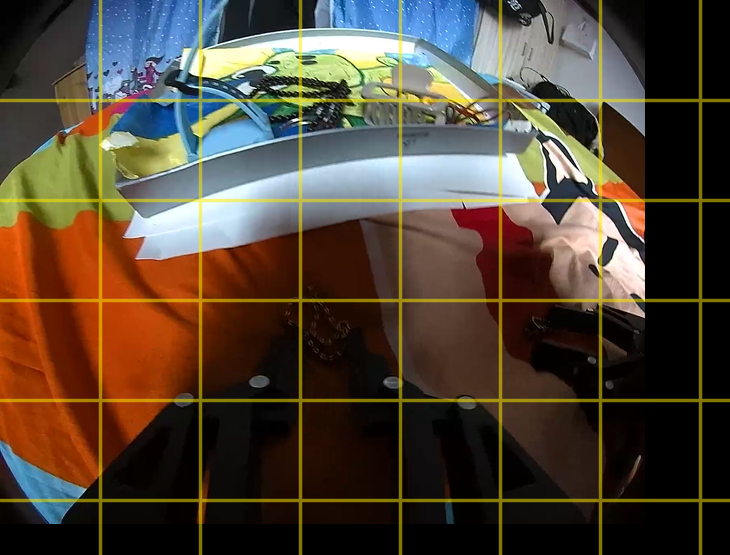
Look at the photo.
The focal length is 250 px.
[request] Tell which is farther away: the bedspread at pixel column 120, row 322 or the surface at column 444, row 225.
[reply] the surface at column 444, row 225
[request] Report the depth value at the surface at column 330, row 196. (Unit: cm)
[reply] 13.9 cm
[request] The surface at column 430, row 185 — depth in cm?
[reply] 15.5 cm
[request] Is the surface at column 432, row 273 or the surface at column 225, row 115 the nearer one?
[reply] the surface at column 432, row 273
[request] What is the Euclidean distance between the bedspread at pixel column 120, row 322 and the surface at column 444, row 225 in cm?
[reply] 19.5 cm
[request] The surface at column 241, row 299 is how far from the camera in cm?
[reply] 11.0 cm
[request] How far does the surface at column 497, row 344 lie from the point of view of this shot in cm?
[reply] 13.0 cm
